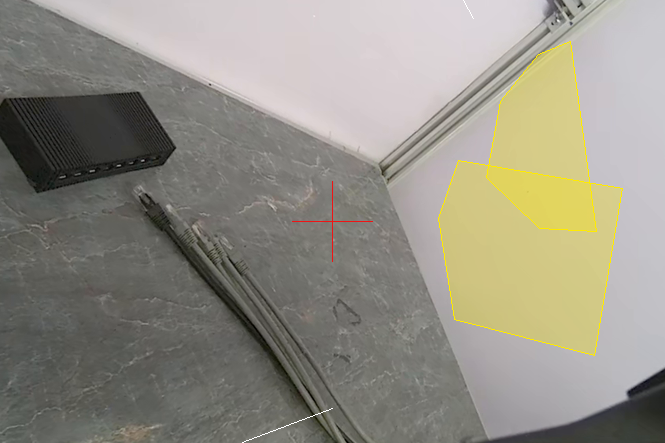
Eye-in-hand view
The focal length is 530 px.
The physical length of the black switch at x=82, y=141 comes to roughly 5.4 in.
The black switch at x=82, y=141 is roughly 2.9 in across.
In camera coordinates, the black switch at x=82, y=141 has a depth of 17.4 in.
